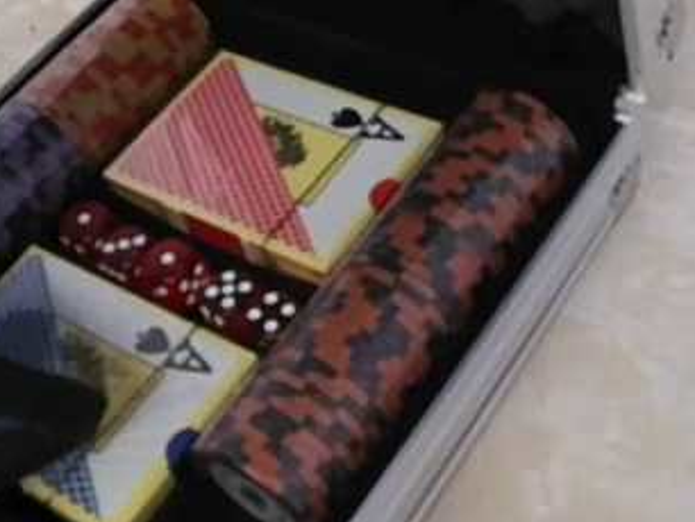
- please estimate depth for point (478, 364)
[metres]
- Roughly 0.29 metres.
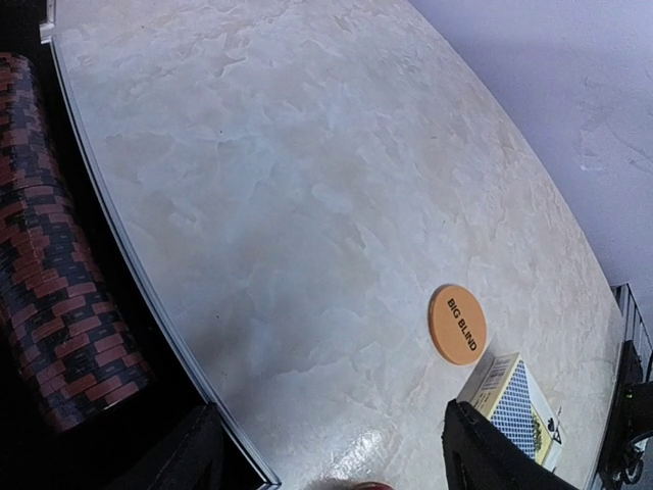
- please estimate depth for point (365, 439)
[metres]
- Roughly 0.15 metres.
